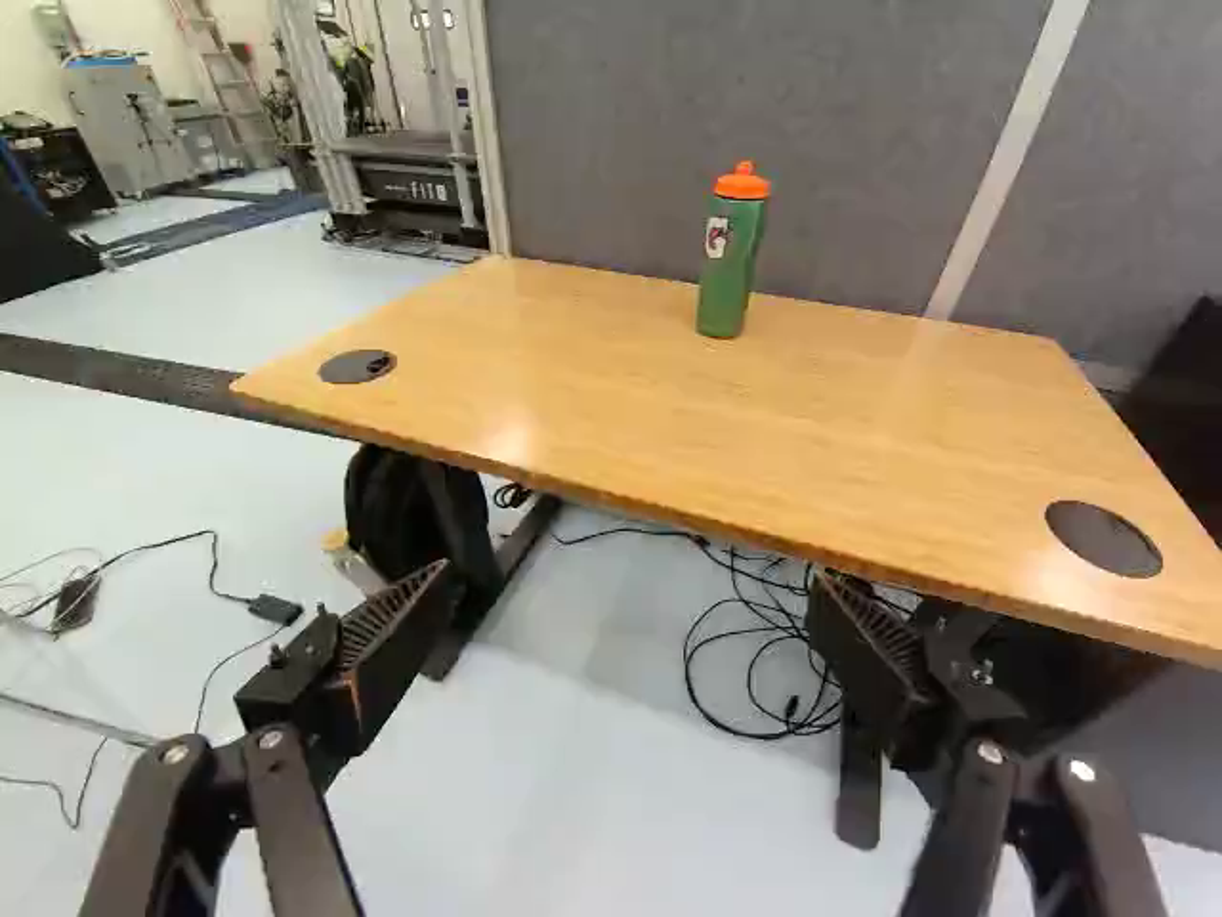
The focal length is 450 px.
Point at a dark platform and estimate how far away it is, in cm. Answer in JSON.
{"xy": [365, 176], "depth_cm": 277.2}
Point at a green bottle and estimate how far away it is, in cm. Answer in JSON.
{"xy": [730, 291], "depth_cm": 64.1}
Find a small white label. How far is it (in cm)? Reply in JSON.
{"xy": [718, 235], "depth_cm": 60.1}
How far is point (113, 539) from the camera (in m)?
1.224
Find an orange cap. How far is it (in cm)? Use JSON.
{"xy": [741, 184], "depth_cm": 56.4}
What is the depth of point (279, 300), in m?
2.427
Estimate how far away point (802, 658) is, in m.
1.017
